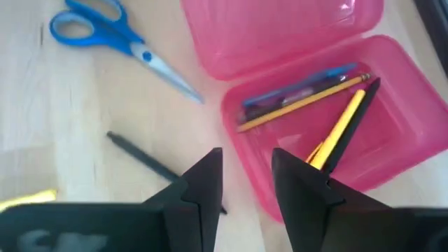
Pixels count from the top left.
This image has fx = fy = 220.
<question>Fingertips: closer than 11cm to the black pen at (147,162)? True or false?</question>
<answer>False</answer>
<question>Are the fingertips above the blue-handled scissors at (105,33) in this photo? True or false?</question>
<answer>False.</answer>
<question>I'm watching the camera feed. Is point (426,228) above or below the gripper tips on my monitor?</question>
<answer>In the picture, point (426,228) is below the gripper tips.</answer>
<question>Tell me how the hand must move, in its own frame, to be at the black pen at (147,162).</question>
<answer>Move 9cm left, 6cm down and 10cm forward.</answer>
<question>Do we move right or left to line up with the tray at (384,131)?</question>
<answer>Right, that's it.</answer>
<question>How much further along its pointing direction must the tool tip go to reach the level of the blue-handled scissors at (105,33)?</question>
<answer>Close to 16cm.</answer>
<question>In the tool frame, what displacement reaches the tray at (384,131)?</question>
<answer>Go 18cm right, 4cm down and 14cm forward.</answer>
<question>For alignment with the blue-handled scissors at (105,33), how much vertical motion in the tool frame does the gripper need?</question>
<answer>That's 6cm up, gripper frame.</answer>
